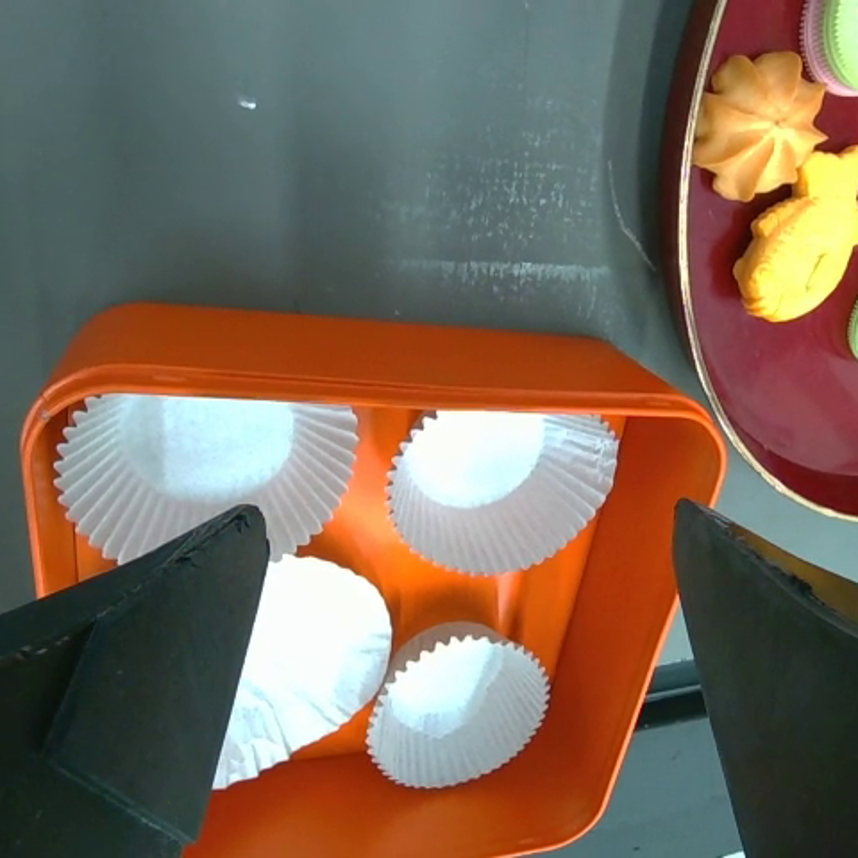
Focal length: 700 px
If this image were split down the middle into two tiles, which tile would hold the part of the red plate located at (x=842, y=438), left or right?
Answer: Right.
Would you be wrong to say the red plate located at (x=842, y=438) is in neither the centre nor the left of the picture?
Answer: No.
